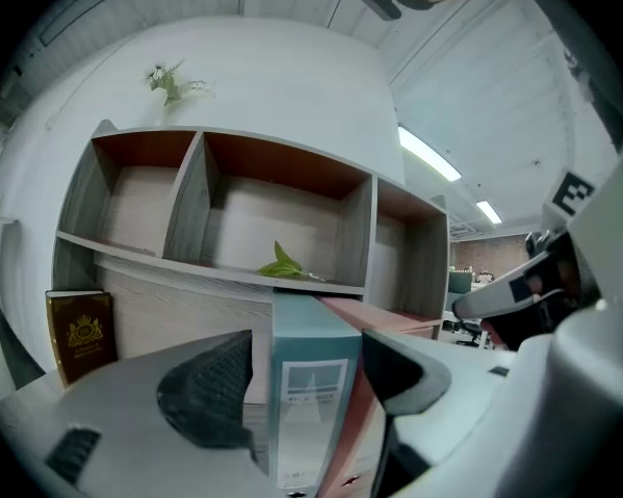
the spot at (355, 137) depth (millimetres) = 449
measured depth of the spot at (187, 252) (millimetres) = 234
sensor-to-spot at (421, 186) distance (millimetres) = 2577
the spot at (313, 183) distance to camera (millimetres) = 333
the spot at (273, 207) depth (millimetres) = 347
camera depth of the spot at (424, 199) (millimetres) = 312
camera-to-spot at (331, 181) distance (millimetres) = 315
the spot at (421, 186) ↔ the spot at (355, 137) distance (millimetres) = 3030
